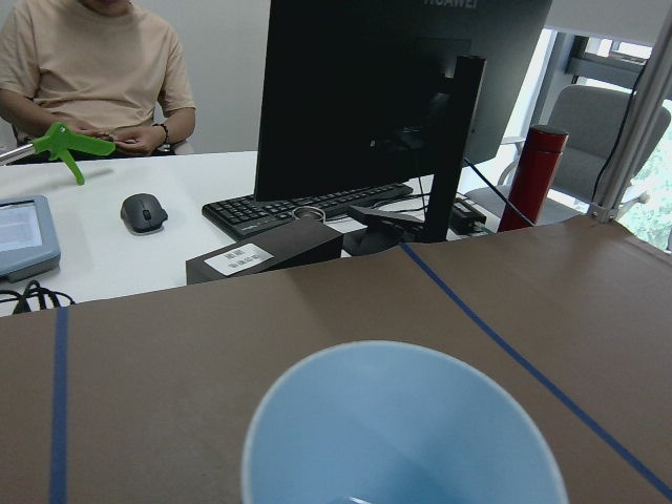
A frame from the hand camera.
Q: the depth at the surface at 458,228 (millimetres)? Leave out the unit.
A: 934
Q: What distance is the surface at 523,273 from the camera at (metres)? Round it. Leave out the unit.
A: 0.62
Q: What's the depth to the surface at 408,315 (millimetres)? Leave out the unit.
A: 520
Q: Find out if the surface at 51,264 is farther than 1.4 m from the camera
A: No.
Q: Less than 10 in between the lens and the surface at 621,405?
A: No.
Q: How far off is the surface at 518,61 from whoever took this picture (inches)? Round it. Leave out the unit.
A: 31
